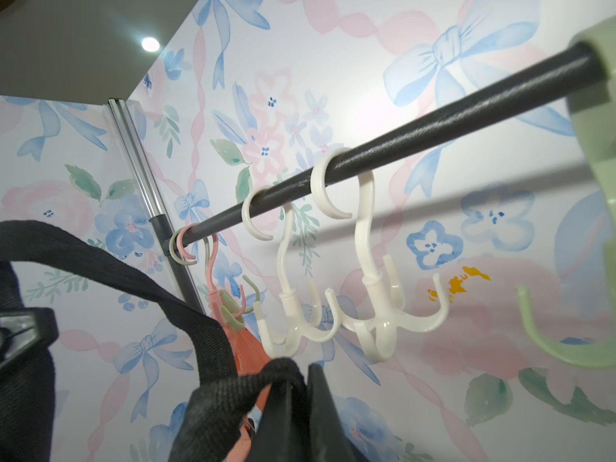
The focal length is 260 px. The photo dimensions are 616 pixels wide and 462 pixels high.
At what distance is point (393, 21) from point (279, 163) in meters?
0.240

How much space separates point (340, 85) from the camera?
0.356 metres

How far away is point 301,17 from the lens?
36.4 centimetres

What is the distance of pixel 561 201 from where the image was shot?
0.844 feet

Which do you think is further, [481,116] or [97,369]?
[97,369]

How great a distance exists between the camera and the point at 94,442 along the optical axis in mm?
509

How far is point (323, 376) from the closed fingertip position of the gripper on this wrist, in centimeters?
1.4

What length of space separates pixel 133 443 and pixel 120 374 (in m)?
0.143

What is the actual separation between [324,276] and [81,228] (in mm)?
536

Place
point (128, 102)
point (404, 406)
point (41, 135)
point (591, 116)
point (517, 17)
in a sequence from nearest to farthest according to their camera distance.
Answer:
point (591, 116) → point (517, 17) → point (404, 406) → point (41, 135) → point (128, 102)

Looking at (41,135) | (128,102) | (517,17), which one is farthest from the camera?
(128,102)

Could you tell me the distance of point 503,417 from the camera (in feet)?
1.101

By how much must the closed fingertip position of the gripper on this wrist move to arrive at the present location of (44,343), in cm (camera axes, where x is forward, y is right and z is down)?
(1.8, -11.6, -0.4)

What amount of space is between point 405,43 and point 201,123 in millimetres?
402

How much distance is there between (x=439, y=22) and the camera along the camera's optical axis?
28.0 cm

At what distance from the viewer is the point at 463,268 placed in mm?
322

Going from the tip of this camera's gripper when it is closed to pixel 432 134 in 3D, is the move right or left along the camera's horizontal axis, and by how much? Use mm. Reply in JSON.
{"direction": "right", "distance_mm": 62}

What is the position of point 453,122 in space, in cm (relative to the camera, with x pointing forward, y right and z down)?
(12.3, 6.9, -4.8)

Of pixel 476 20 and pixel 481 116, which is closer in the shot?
pixel 481 116

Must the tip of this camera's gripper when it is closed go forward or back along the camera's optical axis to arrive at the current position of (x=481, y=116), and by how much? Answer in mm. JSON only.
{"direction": "forward", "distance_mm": 22}

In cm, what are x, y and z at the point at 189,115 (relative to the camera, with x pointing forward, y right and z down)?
(54.2, -24.9, -22.6)

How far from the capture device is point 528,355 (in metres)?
0.304

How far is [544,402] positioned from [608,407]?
5.2 cm

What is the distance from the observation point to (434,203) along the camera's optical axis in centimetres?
32.4

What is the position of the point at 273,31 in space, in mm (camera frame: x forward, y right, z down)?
(393, -53, -283)

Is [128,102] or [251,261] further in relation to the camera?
[128,102]

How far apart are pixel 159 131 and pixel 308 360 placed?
589mm
